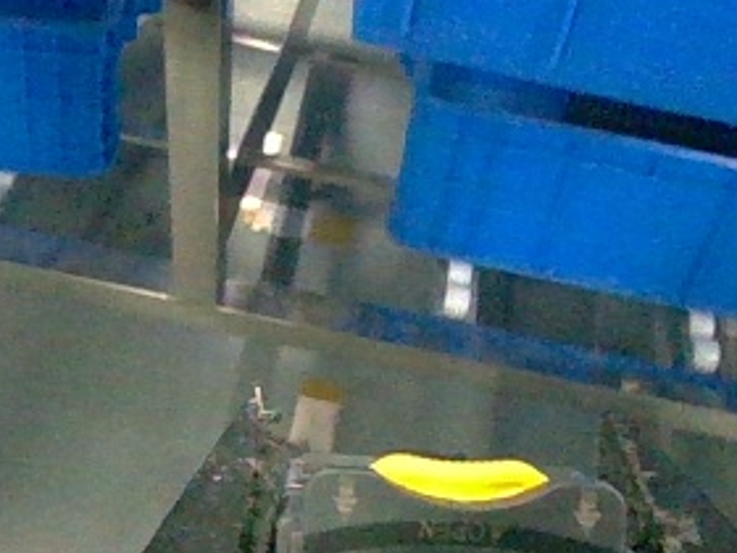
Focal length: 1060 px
Query: What's the depth of the spot at (506, 522) in this frame?
[A] 85 mm
[B] 25 mm
[C] 38 mm
[D] 57 mm
Result: A
Query: Is the spot at (335, 427) nearer than 3000 mm to the camera or not?
[A] No
[B] Yes
Result: B
Query: Is the spot at (690, 351) less than 1400 mm away from where the picture was taken?
[A] No
[B] Yes
Result: B
Query: Which is nearer in depth, the spot at (522, 506) or the spot at (203, 248)?
[A] the spot at (203, 248)
[B] the spot at (522, 506)
Result: B
Query: The spot at (504, 17) is it farther from camera than the spot at (714, 312)?
[A] Yes
[B] No
Result: B
Query: Could you work out the distance between the spot at (506, 522) and the spot at (690, 351)?
[A] 462 mm
[B] 236 mm
[C] 904 mm
[D] 1768 mm
Result: C
Query: Can you estimate how far the spot at (522, 506) is from the spot at (335, 427)?
[A] 287 mm
[B] 555 mm
[C] 1071 mm
Result: C
